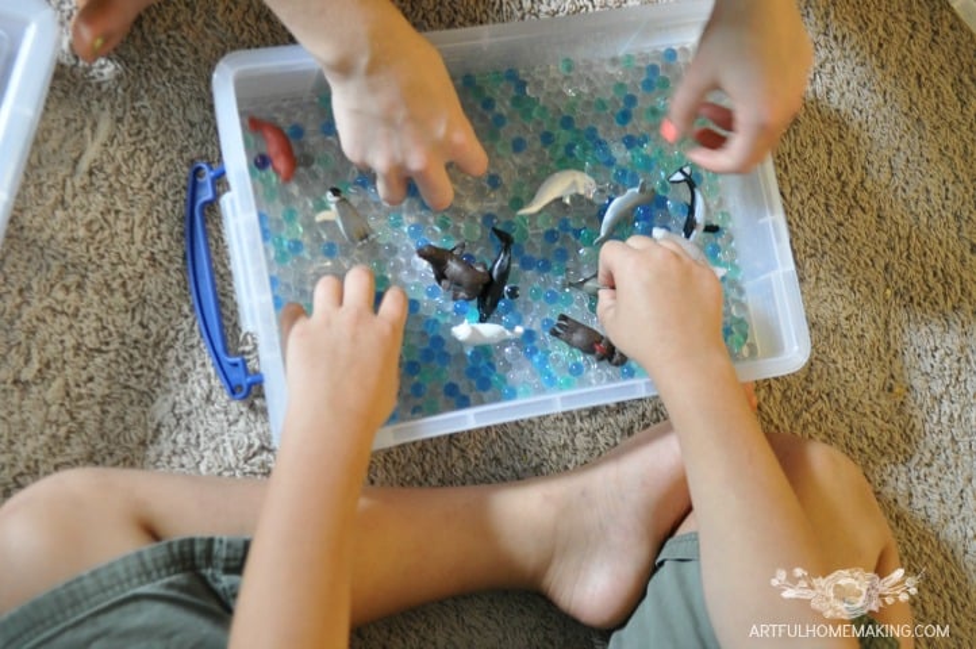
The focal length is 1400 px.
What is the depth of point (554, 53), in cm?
95.1
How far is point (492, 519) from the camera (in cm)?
90.5
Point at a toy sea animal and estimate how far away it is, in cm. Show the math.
Position in the image: (498, 279)
Edge pixels: (487, 321), (508, 234)
Size in the image = √((508 - 487)² + (321 - 234)²) = 89 px
True size ≈ 5.8 cm
Distance from the camera = focal length · true size / size in the image = 1400 · 5.8 / 89 = 91.2 cm
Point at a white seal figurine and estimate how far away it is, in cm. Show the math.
Position in the image: (560, 189)
Edge pixels: (515, 212), (590, 177)
Size in the image = √((590 - 515)² + (212 - 177)²) = 83 px
True size ≈ 5.5 cm
Distance from the camera = focal length · true size / size in the image = 1400 · 5.5 / 83 = 92.8 cm
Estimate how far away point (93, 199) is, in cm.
94.0
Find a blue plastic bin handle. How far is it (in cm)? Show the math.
Position in the image: (206, 281)
Edge pixels: (192, 168), (233, 398)
Size in the image = √((233 - 192)² + (398 - 168)²) = 234 px
True size ≈ 15.7 cm
Distance from the camera = focal length · true size / size in the image = 1400 · 15.7 / 234 = 93.9 cm
